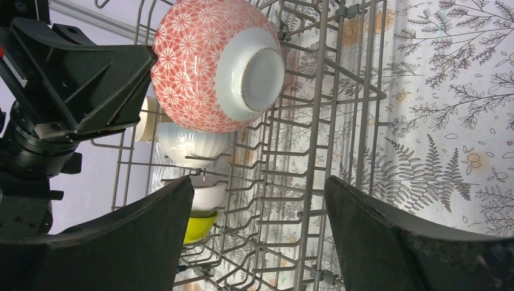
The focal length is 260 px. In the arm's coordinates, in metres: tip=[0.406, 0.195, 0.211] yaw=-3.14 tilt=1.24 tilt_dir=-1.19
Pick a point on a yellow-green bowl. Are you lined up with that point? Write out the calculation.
Yellow-green bowl: pixel (200, 224)
Spot straight below the gripper: (396, 189)
Gap right in the picture ≈ -0.255 m
Gap up in the picture ≈ -0.046 m
Picture right, in the arm's axes = (cos(yaw), sin(yaw)) = (cos(-3.14), sin(-3.14)) = (-1.000, -0.002)
Picture up, in the arm's axes = (-sin(yaw), cos(yaw)) = (0.002, -1.000)
Move = gap right × picture right + gap up × picture up = -0.255 × (-1.000, -0.002) + (-0.046) × (0.002, -1.000) = (0.255, 0.047) m
Goal = tip + move = (0.406, 0.195) + (0.255, 0.047) = (0.661, 0.242) m
Distance to move = √(0.255² + 0.047²) = 0.259 m
Lined up (within 0.02 m)? 0.259 ≥ 0.02, so no
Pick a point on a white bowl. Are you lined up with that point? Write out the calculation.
White bowl: pixel (182, 142)
Spot straight below the gripper: (396, 189)
Gap right in the picture ≈ -0.240 m
Gap up in the picture ≈ 0.073 m
Picture right, in the arm's axes = (cos(yaw), sin(yaw)) = (cos(-3.14), sin(-3.14)) = (-1.000, -0.002)
Picture up, in the arm's axes = (-sin(yaw), cos(yaw)) = (0.002, -1.000)
Move = gap right × picture right + gap up × picture up = -0.240 × (-1.000, -0.002) + 0.073 × (0.002, -1.000) = (0.240, -0.073) m
Goal = tip + move = (0.406, 0.195) + (0.240, -0.073) = (0.646, 0.122) m
Distance to move = √(0.240² + (-0.073)²) = 0.251 m
Lined up (within 0.02 m)? 0.251 ≥ 0.02, so no
